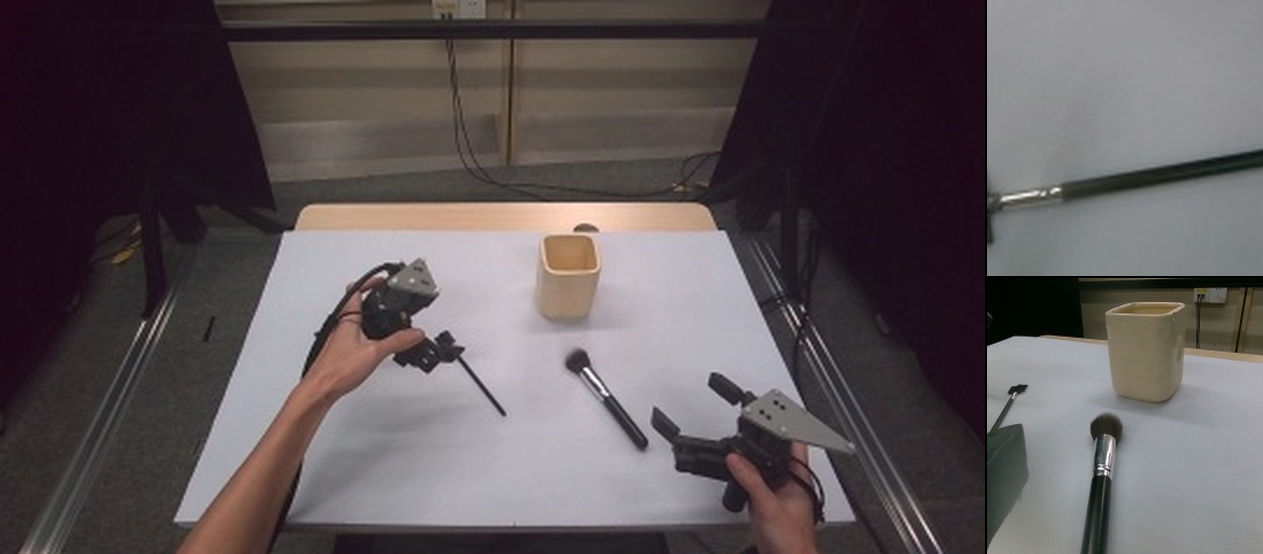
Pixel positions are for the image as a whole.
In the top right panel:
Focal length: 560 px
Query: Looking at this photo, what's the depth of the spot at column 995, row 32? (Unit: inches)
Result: Roughly 8.3 in.
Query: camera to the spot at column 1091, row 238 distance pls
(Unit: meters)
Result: I'd estimate 0.187 m.
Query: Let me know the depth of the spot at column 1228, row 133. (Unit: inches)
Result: Looks like 8.0 in.
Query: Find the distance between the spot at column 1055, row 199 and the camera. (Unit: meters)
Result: It's 0.190 m away.
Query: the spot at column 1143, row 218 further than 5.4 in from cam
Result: yes
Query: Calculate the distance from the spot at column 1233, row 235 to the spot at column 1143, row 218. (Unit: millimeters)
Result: ~29 mm
